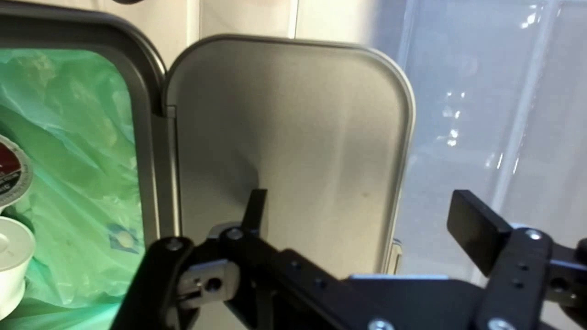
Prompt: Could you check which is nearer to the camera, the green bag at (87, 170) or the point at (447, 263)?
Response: green bag at (87, 170)

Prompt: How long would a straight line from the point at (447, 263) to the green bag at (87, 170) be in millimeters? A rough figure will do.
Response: 318

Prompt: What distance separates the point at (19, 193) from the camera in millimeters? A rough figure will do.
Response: 163

